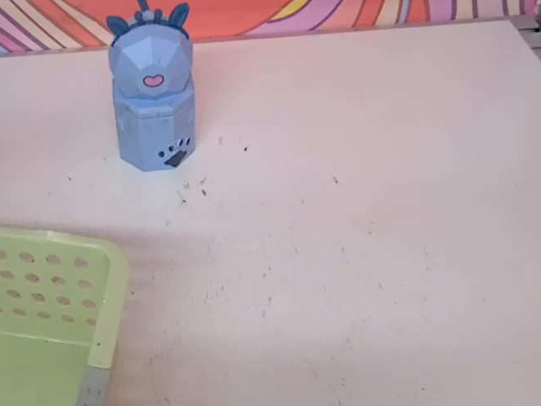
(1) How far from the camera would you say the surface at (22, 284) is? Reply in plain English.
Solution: The surface at (22, 284) is at a depth of 28.8 centimeters.
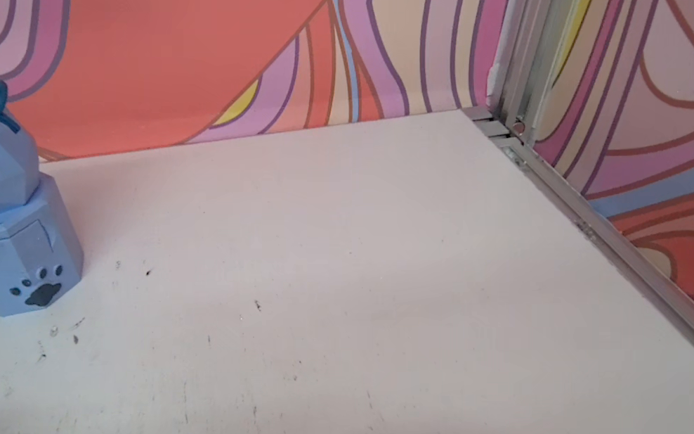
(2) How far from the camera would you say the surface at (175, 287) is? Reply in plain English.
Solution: The surface at (175, 287) is at a depth of 26.5 centimeters.
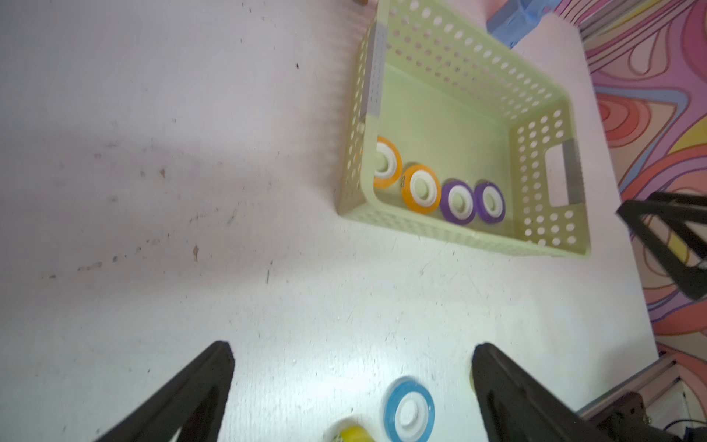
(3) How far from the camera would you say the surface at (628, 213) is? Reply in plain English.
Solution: The surface at (628, 213) is at a depth of 22.9 centimeters.
